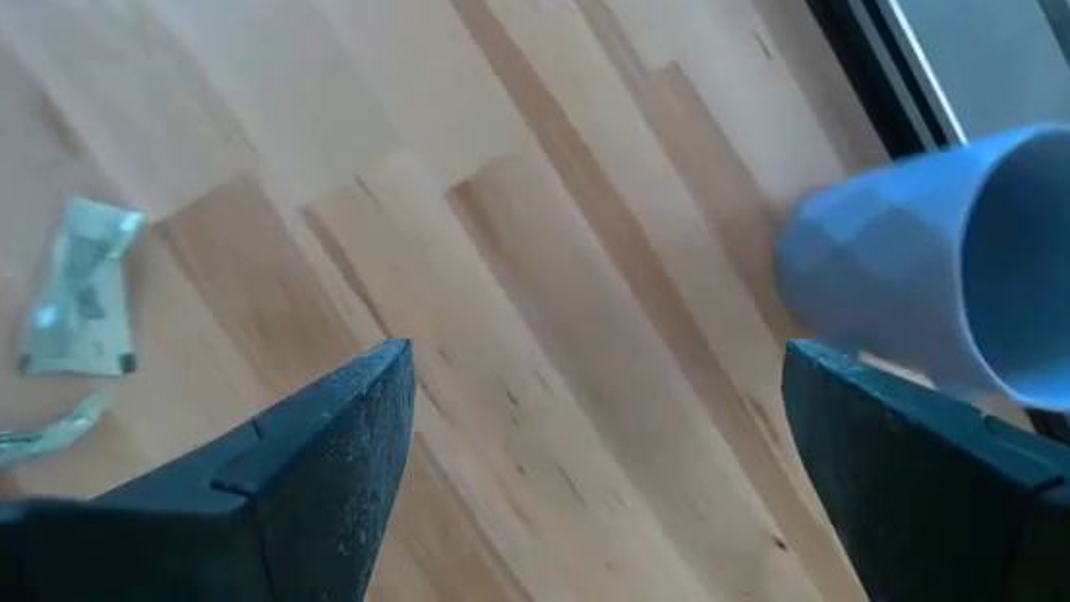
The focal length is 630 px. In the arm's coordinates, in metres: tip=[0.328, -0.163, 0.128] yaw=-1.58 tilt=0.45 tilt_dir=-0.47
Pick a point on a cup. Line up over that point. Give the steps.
Cup: pixel (956, 233)
Spot straight below the gripper: (493, 316)
Gap right in the picture ≈ 0.121 m
Gap up in the picture ≈ 0.029 m
Picture right, in the arm's axes = (cos(yaw), sin(yaw)) = (cos(-1.58), sin(-1.58)) = (-0.009, -1.000)
Picture up, in the arm's axes = (-sin(yaw), cos(yaw)) = (1.000, -0.009)
Move = gap right × picture right + gap up × picture up = 0.121 × (-0.009, -1.000) + 0.029 × (1.000, -0.009) = (0.028, -0.121) m
New position = tip + move = (0.328, -0.163) + (0.028, -0.121) = (0.356, -0.284) m
Length of the move = √(0.028² + (-0.121)²) = 0.124 m
Already lined up (within 0.02 m)? 0.124 ≥ 0.02, so no
